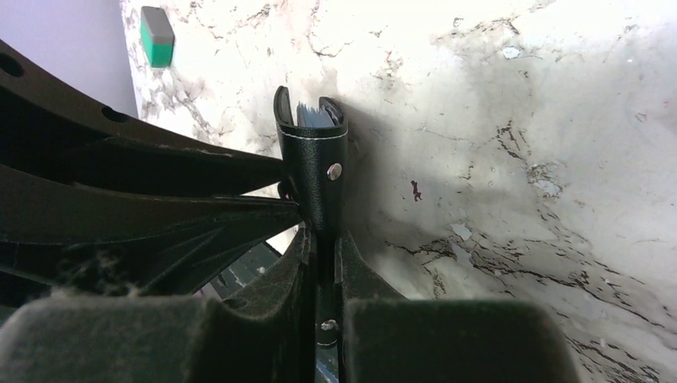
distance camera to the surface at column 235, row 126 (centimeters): 28.6
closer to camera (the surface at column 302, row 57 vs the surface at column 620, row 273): surface at column 620, row 273
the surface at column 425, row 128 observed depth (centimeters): 14.2
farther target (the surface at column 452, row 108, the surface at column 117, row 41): surface at column 117, row 41
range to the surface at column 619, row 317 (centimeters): 10.2
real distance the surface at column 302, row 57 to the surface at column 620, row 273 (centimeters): 17.4
